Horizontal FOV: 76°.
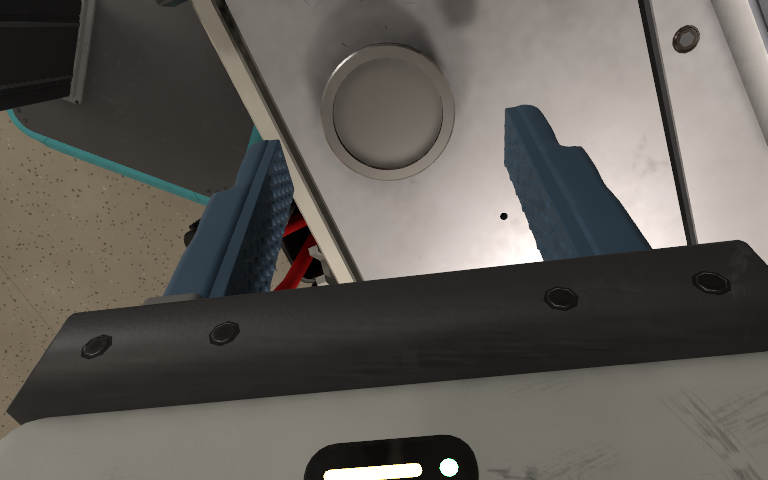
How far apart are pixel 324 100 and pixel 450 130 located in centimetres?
4.8

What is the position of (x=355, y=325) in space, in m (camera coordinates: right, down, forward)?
(-0.004, 0.013, 0.072)

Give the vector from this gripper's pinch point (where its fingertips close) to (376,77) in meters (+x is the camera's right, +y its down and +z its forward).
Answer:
(-0.006, -0.030, 0.018)

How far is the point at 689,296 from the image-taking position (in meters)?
0.07

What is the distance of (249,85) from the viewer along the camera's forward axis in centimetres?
19.4

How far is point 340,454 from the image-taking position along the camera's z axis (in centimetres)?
5.6

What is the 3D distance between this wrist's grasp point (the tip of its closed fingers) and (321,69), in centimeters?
5.3

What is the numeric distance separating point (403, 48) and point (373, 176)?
0.05m

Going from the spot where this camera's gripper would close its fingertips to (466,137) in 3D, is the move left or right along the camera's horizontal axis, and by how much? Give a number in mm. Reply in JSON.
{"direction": "right", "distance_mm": 30}

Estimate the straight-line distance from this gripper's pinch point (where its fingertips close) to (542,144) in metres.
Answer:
0.05

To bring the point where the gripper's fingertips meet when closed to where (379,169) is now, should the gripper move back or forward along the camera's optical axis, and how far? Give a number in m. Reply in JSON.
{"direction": "forward", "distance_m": 0.029}

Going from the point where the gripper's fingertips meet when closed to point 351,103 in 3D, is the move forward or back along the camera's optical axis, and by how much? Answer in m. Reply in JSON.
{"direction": "forward", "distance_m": 0.022}

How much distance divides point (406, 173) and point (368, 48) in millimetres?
47

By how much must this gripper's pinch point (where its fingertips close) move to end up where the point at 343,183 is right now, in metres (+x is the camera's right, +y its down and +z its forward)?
(-0.020, 0.005, 0.046)

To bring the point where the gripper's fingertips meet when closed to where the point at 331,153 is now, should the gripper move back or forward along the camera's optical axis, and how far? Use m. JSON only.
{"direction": "forward", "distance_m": 0.041}

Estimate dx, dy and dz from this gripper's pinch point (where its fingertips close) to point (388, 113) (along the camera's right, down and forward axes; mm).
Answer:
(-2, -18, 23)

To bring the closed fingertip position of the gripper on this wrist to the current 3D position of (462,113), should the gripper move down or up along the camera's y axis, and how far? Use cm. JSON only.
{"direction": "up", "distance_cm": 2.1}

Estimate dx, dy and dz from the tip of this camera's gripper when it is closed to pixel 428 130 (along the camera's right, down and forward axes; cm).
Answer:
(1.4, -1.2, 2.5)

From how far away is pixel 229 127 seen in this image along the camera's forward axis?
0.85 m

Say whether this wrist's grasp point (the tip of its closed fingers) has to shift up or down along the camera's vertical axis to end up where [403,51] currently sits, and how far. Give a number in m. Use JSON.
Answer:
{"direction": "up", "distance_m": 0.037}
